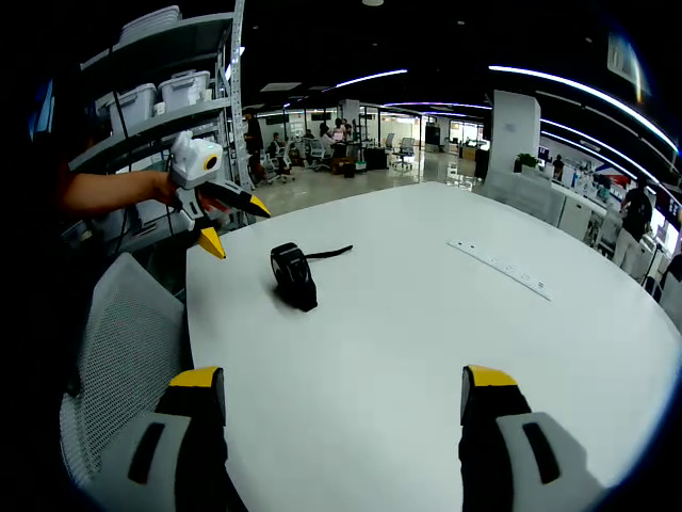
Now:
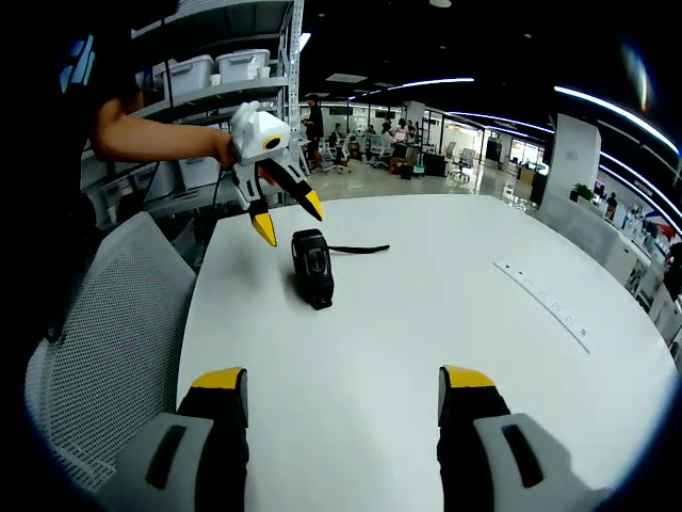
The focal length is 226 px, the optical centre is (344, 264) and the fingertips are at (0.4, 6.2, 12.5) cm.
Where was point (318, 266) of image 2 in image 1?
[301, 274]
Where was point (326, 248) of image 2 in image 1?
[303, 257]
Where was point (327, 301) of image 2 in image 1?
[313, 302]
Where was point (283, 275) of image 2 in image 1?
[266, 288]
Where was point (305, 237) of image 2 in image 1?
[284, 251]
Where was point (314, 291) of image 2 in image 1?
[299, 296]
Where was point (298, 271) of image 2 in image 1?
[281, 281]
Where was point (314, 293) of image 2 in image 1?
[299, 298]
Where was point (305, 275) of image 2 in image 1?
[289, 284]
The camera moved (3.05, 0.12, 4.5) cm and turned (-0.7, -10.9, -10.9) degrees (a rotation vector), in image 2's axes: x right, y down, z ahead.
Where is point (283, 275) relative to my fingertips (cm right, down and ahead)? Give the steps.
Match in image 1: (266, 288)
Lens distortion: too large to triangulate
Depth by eye ≈ 36.2 cm
Right of the camera ≈ -10.0 cm
Down from the camera ≈ 1.9 cm
Offset = (right, down, depth) - fingertips = (-10.0, 1.9, 36.2) - (0.4, 6.2, 12.5) = (-10.4, -4.3, 23.7) cm
Between the fingers? no
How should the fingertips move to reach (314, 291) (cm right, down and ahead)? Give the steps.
Match in image 1: (299, 296)
Lens distortion: small
With the camera's turn undone = (299, 296) rotated by (0.7, 10.9, 10.9) degrees = (338, 288)
Parallax in x = 338 - 314 = 24 px
Pixels from centre = 338 - 344 = -6 px
Depth = (focal length × move right - pixels from centre × move ahead) / parallax = (226 × 3.05 - (-6) × 4.5) / 24 = (689.3 - (-27)) / 24 = 716.3 / 24 = 29.8 cm
Right of the camera = (x - centre x) × depth / focal length = (314 - 344) × 29.8 / 226 = -4.0 cm
Down from the camera = (y - centre y) × depth / focal length = (291 - 264) × 29.8 / 226 = 3.6 cm
Offset = (right, down, depth) - fingertips = (-4.0, 3.6, 29.8) - (0.4, 6.2, 12.5) = (-4.4, -2.6, 17.3) cm
Between the fingers? no
